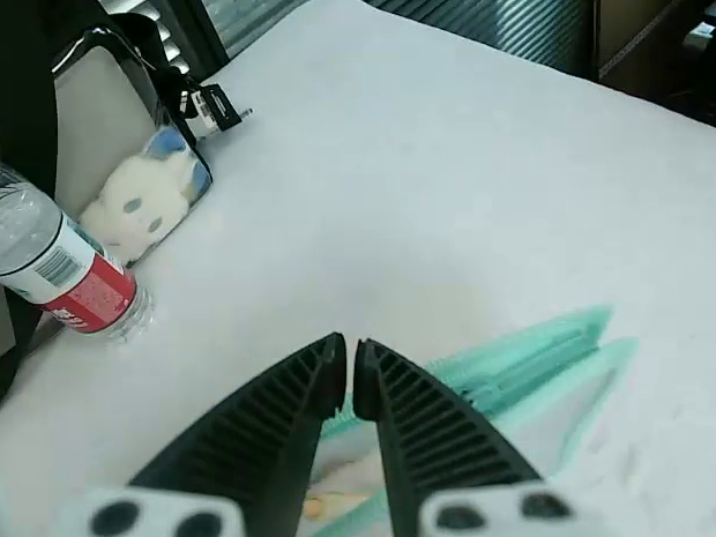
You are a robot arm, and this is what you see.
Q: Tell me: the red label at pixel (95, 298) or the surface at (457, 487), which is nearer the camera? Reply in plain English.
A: That would be the surface at (457, 487).
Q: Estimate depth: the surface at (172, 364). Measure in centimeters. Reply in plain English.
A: About 41.3 centimeters from the camera.
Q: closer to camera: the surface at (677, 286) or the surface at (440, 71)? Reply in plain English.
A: That would be the surface at (677, 286).
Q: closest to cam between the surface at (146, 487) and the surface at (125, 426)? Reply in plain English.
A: Closer: the surface at (146, 487)
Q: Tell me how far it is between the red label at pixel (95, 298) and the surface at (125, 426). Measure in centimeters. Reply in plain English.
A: Roughly 9.7 centimeters in a straight line.
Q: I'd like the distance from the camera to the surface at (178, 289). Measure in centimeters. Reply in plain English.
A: 45.3 centimeters.
